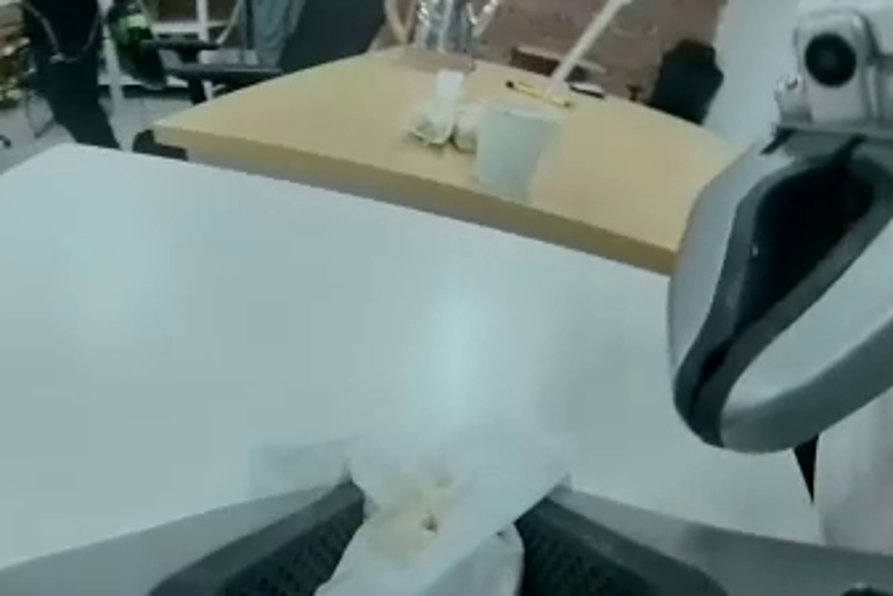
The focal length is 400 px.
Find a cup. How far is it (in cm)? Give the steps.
Location: (512, 139)
Edges: (489, 190), (526, 110)
Size in pixels = √((526 - 489)² + (190 - 110)²) = 88 px
Real size ≈ 7.5 cm
Depth = focal length · real size / size in pixels = 400 · 7.5 / 88 = 34.1 cm
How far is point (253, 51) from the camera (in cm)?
279.1
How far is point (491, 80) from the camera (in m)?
0.761
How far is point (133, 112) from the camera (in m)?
2.511
